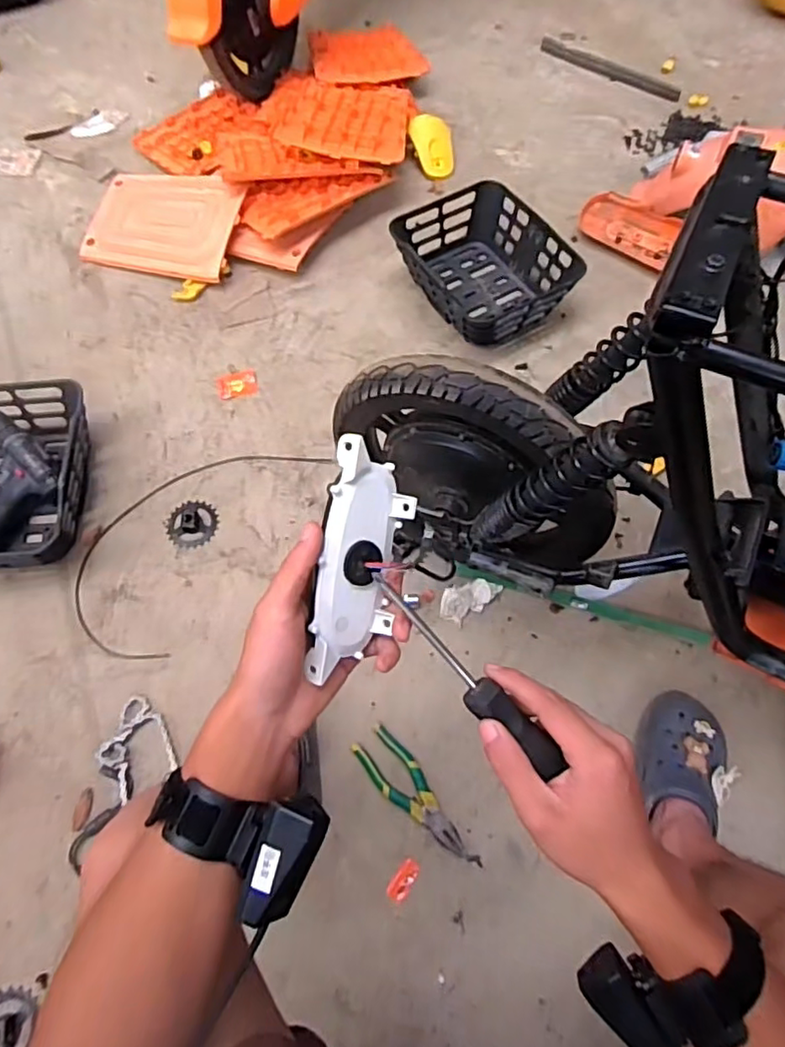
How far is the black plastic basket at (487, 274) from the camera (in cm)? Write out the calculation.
Opposite edges: (413, 209), (536, 329)
Physical span parallel to the image plane ≈ 34.4 cm
Apparent span = √((536 − 413)² + (329 − 209)²) = 172 px
Focal length ≈ 600 px
Depth = focal length × physical span ÷ apparent span = 600 × 34.4 ÷ 172 = 120.0 cm
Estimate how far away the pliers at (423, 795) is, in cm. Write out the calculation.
Opposite edges: (377, 725), (480, 866)
Physical span parallel to the image plane ≈ 23.8 cm
Apparent span = √((480 − 377)² + (866 − 725)²) = 175 px
Depth = focal length × physical span ÷ apparent span = 600 × 23.8 ÷ 175 = 81.6 cm
